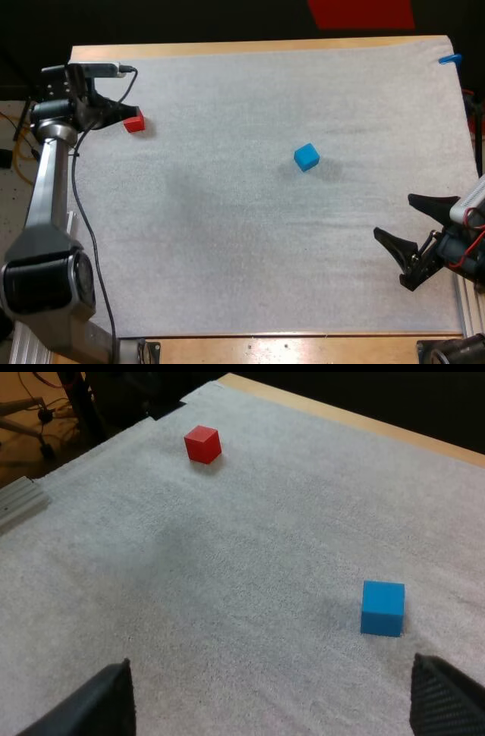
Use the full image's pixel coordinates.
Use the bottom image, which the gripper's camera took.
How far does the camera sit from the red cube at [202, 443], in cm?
I'd say 70.1 cm.
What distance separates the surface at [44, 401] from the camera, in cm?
The depth is 251.9 cm.
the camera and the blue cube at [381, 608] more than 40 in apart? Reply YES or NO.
NO
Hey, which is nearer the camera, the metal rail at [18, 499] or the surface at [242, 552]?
The surface at [242, 552] is nearer.
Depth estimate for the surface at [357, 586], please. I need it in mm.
The depth is 527 mm.
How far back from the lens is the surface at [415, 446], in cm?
Roughly 69.6 cm from the viewpoint.
